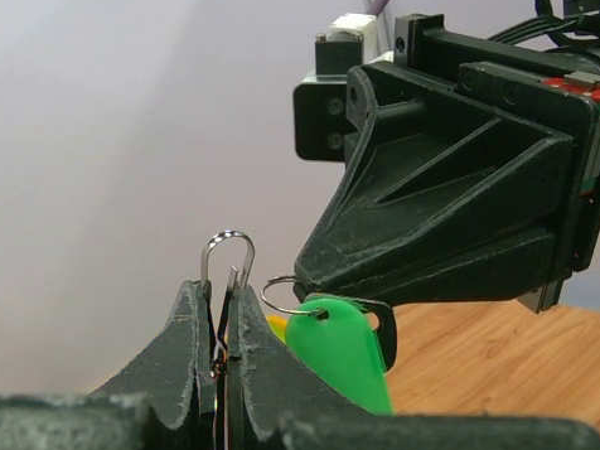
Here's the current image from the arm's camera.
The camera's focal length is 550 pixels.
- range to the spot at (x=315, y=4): 940 mm
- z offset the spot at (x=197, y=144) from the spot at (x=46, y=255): 129 mm
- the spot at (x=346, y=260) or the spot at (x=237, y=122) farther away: the spot at (x=237, y=122)
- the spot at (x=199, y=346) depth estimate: 97 mm
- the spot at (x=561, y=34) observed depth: 227 mm
